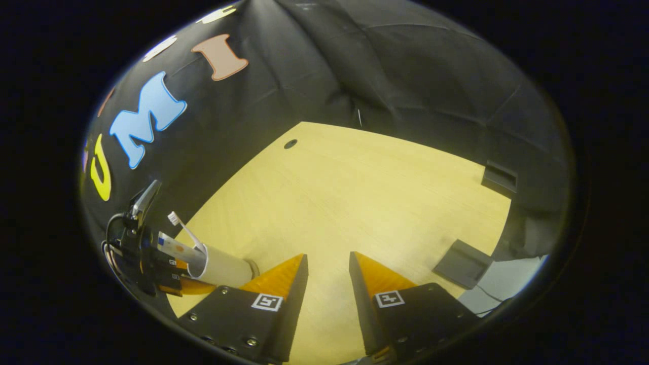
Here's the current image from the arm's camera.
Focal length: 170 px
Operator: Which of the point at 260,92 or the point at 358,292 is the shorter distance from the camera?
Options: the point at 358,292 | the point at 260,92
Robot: the point at 358,292
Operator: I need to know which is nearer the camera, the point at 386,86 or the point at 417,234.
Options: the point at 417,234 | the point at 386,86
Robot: the point at 417,234
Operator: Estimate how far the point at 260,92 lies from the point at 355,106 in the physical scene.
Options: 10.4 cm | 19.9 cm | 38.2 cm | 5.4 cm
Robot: 38.2 cm
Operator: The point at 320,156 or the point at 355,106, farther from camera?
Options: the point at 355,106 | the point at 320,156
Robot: the point at 355,106
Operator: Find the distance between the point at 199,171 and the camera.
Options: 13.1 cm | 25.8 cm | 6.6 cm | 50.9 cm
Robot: 50.9 cm
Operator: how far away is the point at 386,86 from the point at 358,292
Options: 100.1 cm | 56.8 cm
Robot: 56.8 cm
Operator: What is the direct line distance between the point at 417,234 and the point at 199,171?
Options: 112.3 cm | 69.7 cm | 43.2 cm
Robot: 69.7 cm
